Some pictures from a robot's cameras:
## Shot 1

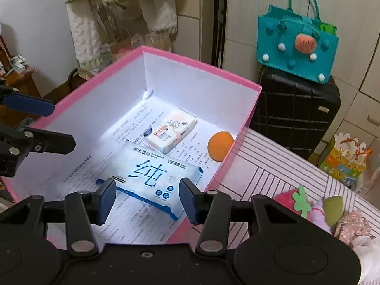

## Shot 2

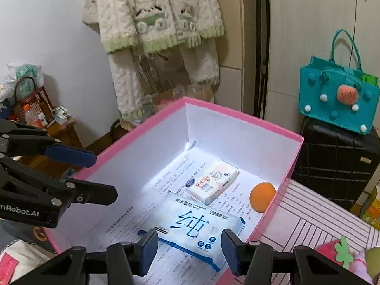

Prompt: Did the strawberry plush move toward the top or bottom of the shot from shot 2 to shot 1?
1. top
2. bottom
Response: 1

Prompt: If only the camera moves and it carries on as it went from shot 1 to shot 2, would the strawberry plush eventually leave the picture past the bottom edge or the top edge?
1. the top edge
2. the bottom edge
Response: 2

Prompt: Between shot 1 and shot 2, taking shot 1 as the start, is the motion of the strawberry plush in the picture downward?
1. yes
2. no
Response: 1

